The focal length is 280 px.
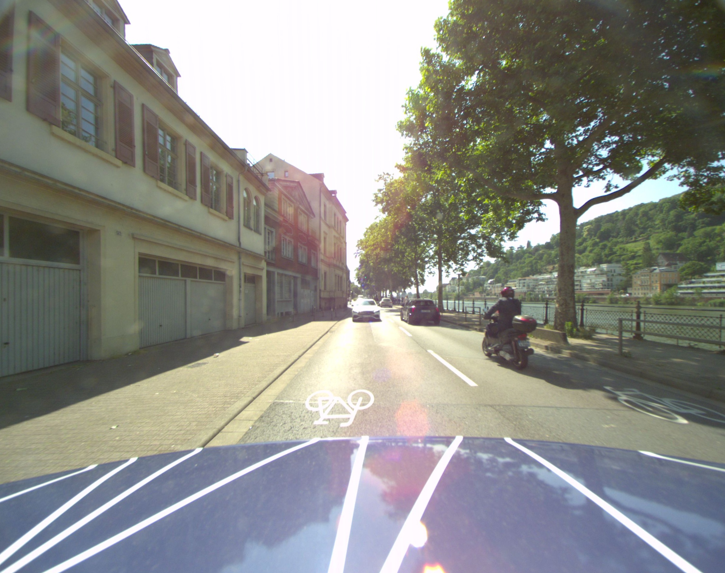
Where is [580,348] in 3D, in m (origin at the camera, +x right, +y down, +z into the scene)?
(6.59, 1.87, 8.20)

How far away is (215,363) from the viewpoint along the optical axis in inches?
280

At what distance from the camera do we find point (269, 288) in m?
19.4

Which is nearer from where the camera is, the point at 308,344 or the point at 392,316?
the point at 308,344

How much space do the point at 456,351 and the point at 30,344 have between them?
9.90 m

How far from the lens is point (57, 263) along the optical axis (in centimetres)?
715

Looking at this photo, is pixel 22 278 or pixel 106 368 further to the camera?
pixel 106 368

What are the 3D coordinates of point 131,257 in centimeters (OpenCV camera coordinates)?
(-620, -77, 759)

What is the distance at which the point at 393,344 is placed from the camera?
9602 mm

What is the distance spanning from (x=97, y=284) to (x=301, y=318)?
14050 millimetres

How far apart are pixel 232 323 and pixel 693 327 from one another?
627 inches

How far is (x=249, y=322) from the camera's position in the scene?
1527cm

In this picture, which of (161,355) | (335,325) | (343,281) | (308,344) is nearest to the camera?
(161,355)

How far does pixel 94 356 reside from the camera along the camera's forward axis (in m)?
6.56

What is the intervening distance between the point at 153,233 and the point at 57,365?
4021 mm

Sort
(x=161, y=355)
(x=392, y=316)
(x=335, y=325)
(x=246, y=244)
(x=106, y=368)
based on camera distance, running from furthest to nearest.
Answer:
1. (x=392, y=316)
2. (x=335, y=325)
3. (x=246, y=244)
4. (x=161, y=355)
5. (x=106, y=368)

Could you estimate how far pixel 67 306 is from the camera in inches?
250

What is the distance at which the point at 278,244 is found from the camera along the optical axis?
66.9ft

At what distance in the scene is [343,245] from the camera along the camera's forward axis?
4082 centimetres

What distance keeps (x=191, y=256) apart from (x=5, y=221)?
4.75 meters

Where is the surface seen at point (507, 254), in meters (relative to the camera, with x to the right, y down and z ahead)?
(11.43, -2.47, 21.74)

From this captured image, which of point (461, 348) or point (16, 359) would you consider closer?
point (16, 359)

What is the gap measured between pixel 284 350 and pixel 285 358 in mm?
1273
